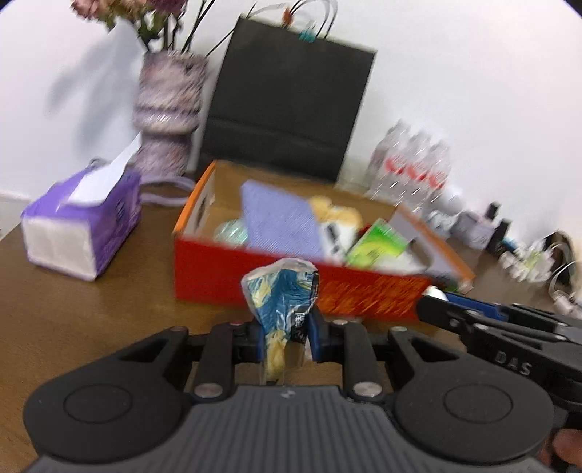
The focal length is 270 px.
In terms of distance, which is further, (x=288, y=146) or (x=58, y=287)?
(x=288, y=146)

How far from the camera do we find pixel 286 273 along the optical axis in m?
0.130

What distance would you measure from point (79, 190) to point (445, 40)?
774mm

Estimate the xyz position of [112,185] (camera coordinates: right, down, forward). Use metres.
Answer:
(-0.154, -0.051, 0.197)

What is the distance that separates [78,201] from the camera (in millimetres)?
186

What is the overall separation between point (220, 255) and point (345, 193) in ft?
0.940

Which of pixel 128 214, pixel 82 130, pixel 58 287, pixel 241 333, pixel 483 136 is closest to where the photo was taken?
pixel 241 333

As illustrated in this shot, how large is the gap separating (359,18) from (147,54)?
0.437m

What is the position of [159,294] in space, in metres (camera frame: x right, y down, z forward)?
(-0.124, 0.048, 0.235)

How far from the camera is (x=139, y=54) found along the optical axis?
0.419 metres

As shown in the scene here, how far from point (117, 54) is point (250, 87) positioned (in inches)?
14.16

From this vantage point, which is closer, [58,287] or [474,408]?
[474,408]

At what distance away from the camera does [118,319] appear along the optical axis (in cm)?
19.5

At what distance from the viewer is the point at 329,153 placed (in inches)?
18.33

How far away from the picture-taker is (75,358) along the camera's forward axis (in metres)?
0.147

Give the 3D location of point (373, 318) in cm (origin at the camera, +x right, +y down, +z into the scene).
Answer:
(9.1, 8.0, 27.6)

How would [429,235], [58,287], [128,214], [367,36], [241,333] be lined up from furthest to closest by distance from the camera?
1. [367,36]
2. [429,235]
3. [128,214]
4. [58,287]
5. [241,333]

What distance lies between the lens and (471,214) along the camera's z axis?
64.8 cm

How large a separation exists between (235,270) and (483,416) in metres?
0.202

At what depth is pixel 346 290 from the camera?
0.807ft

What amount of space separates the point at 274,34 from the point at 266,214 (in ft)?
1.095

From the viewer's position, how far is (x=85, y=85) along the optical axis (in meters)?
0.425

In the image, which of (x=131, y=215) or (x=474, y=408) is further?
(x=131, y=215)
